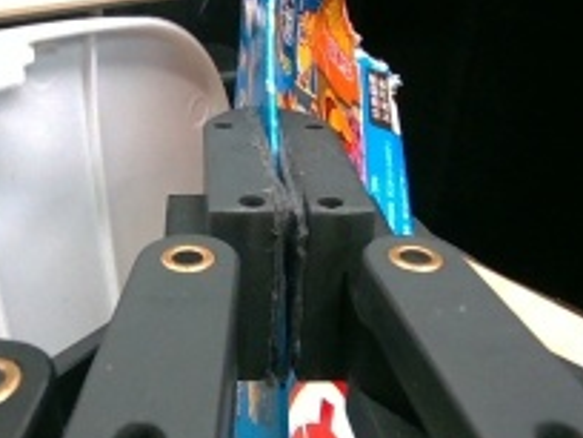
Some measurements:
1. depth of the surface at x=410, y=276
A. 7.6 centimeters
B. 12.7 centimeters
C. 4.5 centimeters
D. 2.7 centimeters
A.
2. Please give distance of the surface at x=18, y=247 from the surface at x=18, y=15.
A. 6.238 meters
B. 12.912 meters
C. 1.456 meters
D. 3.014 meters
C.
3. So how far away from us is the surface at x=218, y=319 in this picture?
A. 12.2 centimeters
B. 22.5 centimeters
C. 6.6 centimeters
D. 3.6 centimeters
C.
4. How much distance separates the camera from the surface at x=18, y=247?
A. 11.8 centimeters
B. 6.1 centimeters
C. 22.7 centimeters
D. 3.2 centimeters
A.
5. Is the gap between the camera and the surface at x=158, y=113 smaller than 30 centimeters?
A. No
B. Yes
B.
